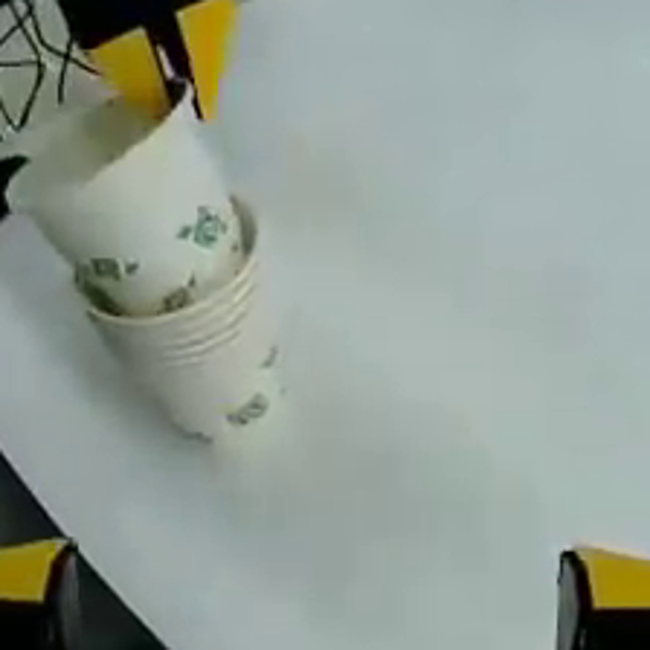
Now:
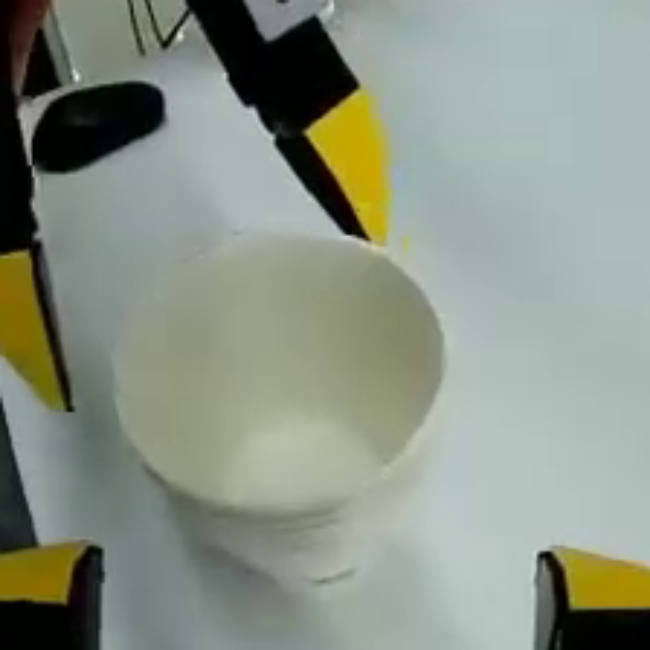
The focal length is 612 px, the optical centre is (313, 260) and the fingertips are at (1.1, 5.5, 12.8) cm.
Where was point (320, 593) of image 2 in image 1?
[248, 451]
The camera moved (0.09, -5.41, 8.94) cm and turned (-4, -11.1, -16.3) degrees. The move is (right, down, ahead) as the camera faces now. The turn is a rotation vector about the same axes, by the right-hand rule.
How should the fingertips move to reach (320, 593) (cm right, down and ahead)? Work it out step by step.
Match in image 1: (248, 451)
Lens distortion: too large to triangulate
Depth ≈ 19.5 cm
Right of the camera ≈ 0.2 cm
Down from the camera ≈ 11.9 cm
Offset = (right, down, depth) - fingertips = (0.2, 11.9, 19.5) - (1.1, 5.5, 12.8) = (-0.9, 6.4, 6.7) cm
Between the fingers? no
